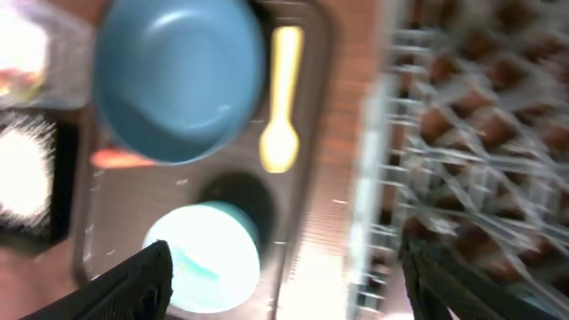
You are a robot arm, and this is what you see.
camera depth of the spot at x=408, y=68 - 11.1 inches
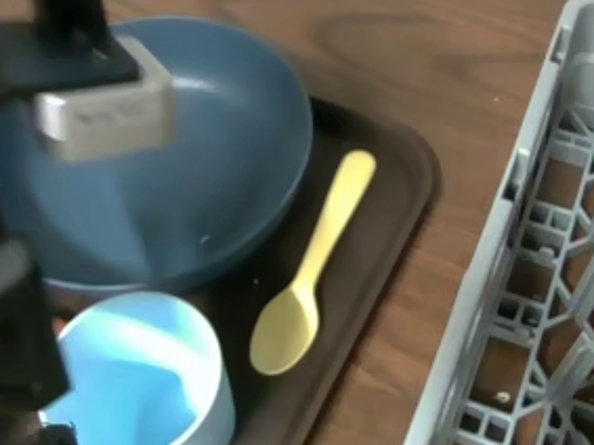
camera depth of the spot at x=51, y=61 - 8.9 inches
